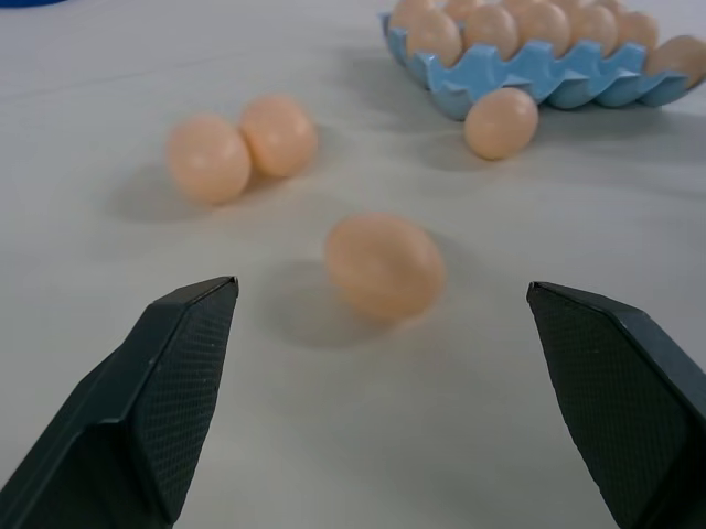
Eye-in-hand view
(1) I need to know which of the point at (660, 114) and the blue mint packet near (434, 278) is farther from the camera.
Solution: blue mint packet not visible
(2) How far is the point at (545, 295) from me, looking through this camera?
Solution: 9.6 centimetres
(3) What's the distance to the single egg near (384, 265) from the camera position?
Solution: 14.8 centimetres
